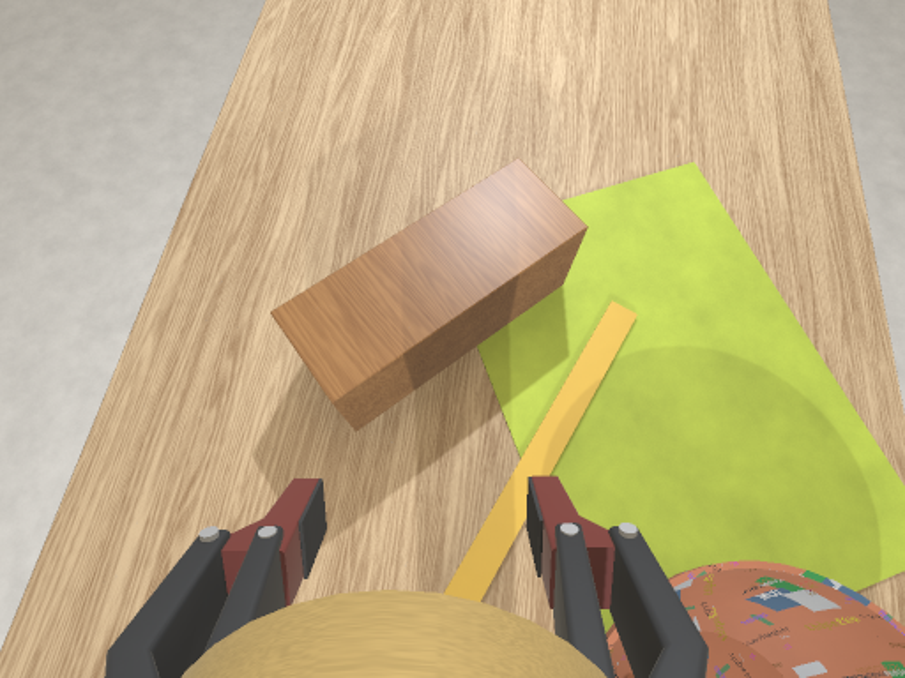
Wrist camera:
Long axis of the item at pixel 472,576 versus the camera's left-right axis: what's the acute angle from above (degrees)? 58
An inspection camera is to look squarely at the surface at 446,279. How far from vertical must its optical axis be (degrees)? 0
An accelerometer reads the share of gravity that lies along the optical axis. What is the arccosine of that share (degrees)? 22
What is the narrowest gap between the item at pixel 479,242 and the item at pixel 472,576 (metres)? 0.044
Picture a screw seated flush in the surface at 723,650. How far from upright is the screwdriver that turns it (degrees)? 0
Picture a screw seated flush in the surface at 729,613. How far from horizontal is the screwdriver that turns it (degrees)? 38
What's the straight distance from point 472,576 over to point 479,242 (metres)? 0.241
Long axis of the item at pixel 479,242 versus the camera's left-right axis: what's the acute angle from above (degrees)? 37
